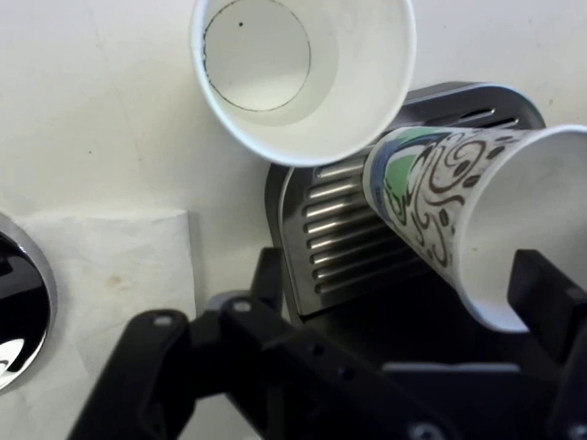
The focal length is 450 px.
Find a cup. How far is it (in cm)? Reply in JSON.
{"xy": [500, 209], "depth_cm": 20.6}
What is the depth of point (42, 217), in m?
0.26
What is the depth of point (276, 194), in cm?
26.9
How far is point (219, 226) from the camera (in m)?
0.29
